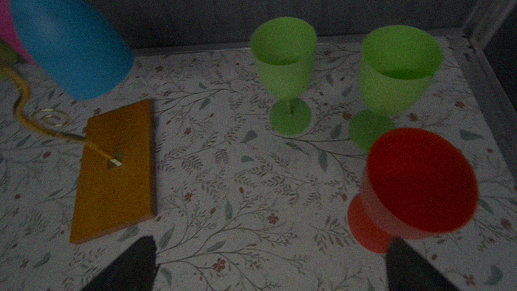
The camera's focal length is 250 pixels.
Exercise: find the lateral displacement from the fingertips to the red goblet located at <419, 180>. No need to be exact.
Right by 6 inches.

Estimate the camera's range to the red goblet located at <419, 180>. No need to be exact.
10 inches.

